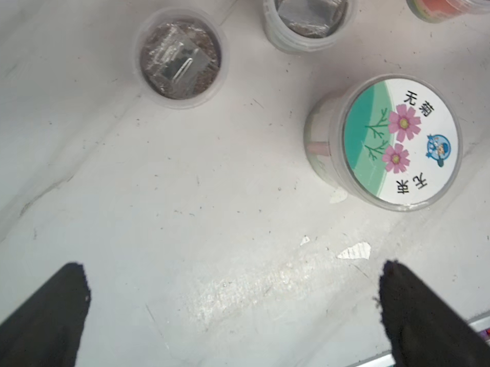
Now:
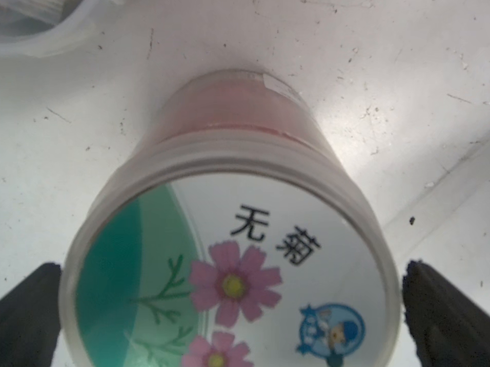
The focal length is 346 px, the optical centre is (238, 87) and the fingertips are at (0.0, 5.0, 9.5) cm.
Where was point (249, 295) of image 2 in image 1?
[409, 128]
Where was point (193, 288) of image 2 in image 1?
[389, 123]
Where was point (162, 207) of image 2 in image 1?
[381, 89]
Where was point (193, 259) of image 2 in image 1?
[390, 110]
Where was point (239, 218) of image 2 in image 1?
[407, 95]
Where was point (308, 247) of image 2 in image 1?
[430, 109]
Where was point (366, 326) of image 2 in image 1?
[451, 146]
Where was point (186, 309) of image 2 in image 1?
[386, 132]
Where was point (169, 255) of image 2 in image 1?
[382, 108]
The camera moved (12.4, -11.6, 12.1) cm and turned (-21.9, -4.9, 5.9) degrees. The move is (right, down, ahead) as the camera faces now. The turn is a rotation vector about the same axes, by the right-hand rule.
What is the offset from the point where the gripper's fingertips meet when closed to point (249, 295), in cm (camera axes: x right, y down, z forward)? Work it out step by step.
In image 1: (409, 128)
Lens distortion: small
With the camera's turn undone = (409, 128) rotated by (21.9, 4.9, -5.9) degrees = (452, -29)
Parallax in y = -29 − 295 = -324 px
Pixels from centre = -29 − 87 = -116 px
Depth = (focal length × move down − pixels from centre × move ahead) / parallax = (346 × (-11.6) − (-116) × 12.1) / (-324) = (-4013.6 − (-1403.6)) / (-324) = -2610 / (-324) = 8.1 cm
Right of the camera ≈ 0.3 cm
Down from the camera ≈ 4.6 cm
From the fingertips = (right, down, depth) − fingertips = (0.3, 4.6, 8.1) − (0.0, 5.0, 9.5) = (0.3, -0.4, -1.4) cm
Would closing now pinch that exact spot? maybe
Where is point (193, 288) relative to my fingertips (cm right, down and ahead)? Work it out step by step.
In image 1: (389, 123)
Lens distortion: small
With the camera's turn undone = (389, 123) rotated by (21.9, 4.9, -5.9) degrees = (430, -32)
Parallax in y = -32 − 288 = -320 px
Pixels from centre = -32 − 87 = -119 px
Depth = (focal length × move down − pixels from centre × move ahead) / parallax = (346 × (-11.6) − (-119) × 12.1) / (-320) = (-4013.6 − (-1439.9)) / (-320) = -2573.7 / (-320) = 8.0 cm
Right of the camera ≈ -1.0 cm
Down from the camera ≈ 4.4 cm
From the fingertips = (right, down, depth) − fingertips = (-1.0, 4.4, 8.0) − (0.0, 5.0, 9.5) = (-1.0, -0.6, -1.5) cm
Would closing now pinch that exact spot? maybe
